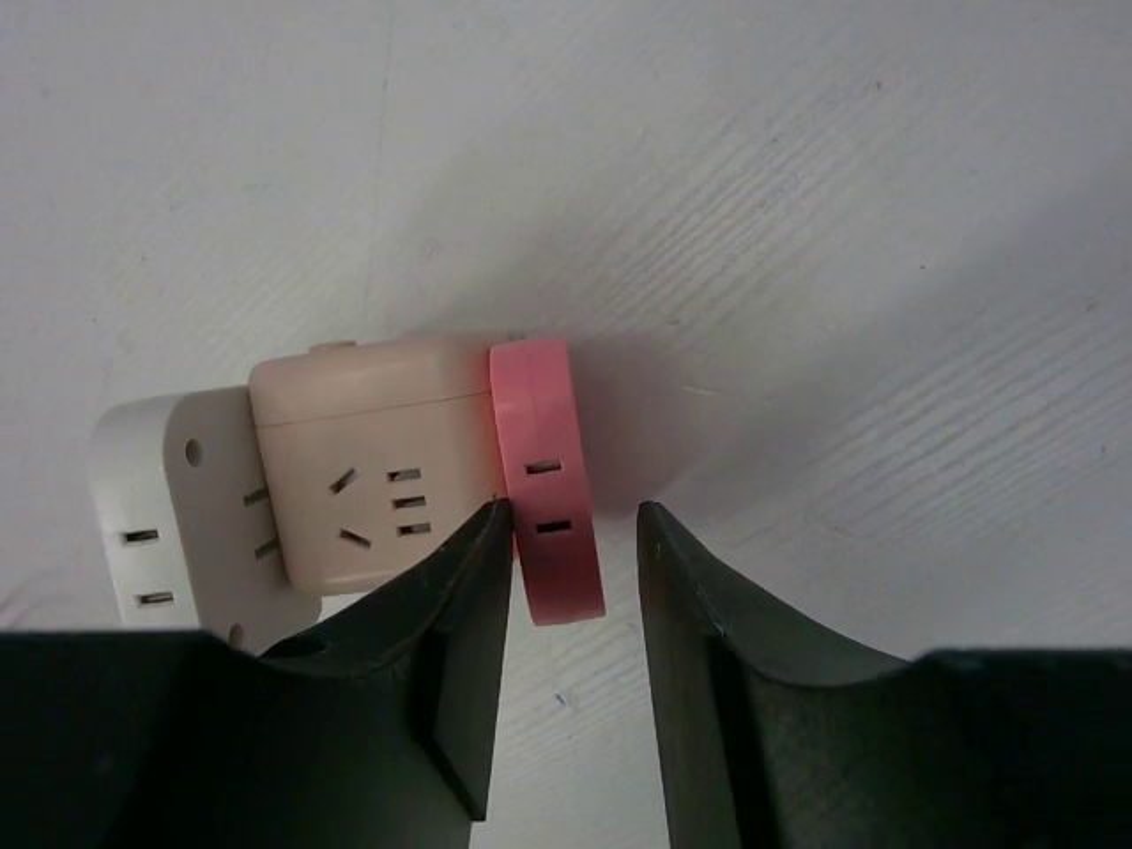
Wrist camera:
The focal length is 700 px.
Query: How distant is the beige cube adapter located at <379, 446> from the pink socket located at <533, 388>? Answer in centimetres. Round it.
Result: 4 centimetres.
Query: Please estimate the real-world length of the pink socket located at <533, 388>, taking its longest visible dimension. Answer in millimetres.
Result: 62 millimetres.
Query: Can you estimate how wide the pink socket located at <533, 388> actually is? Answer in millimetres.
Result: 16 millimetres.
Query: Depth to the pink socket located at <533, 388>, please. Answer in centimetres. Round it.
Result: 15 centimetres.
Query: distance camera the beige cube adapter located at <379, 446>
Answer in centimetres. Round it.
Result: 15 centimetres.
